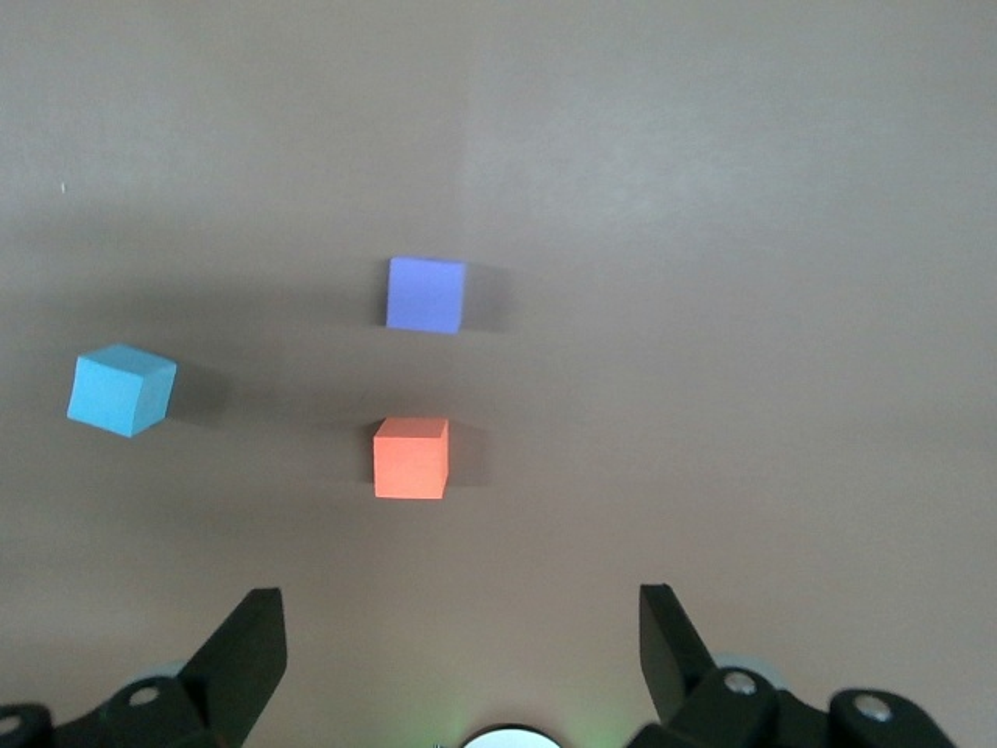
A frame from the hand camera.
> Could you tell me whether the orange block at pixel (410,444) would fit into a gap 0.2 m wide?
Yes.
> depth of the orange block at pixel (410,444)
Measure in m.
Estimated at 0.556 m.
